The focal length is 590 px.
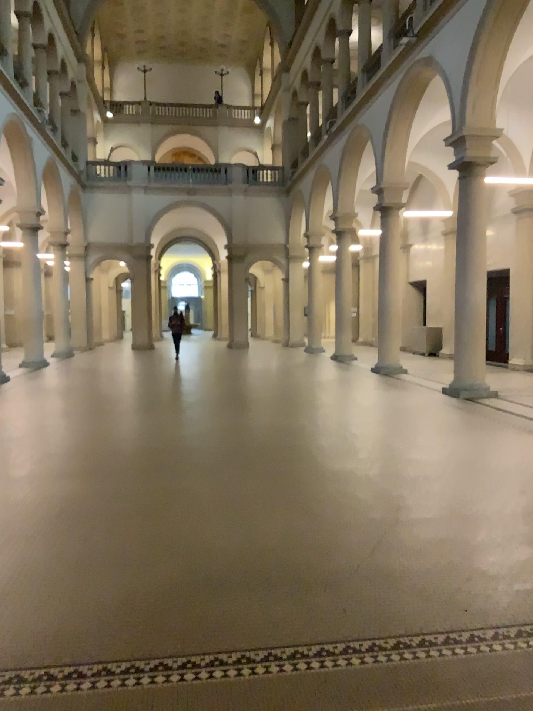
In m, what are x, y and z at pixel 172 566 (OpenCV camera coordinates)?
(-0.56, 1.32, 3.59)

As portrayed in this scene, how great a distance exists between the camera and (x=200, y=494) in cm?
488

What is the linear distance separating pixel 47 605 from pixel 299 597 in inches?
52.6

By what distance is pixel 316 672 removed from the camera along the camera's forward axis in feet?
8.39

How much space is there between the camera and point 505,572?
3.50 meters

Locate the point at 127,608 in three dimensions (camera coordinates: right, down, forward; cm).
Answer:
(-72, 136, 310)

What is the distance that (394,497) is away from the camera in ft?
15.7

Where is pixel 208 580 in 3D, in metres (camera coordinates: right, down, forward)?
(-0.33, 1.33, 3.41)

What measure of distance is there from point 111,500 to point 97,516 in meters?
0.36

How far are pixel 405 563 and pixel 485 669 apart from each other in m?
1.05

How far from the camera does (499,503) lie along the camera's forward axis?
4.62m

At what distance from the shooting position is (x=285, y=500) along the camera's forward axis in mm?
4742

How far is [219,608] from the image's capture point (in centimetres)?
310

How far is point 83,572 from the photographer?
11.5 feet

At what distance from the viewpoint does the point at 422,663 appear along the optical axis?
8.58 feet
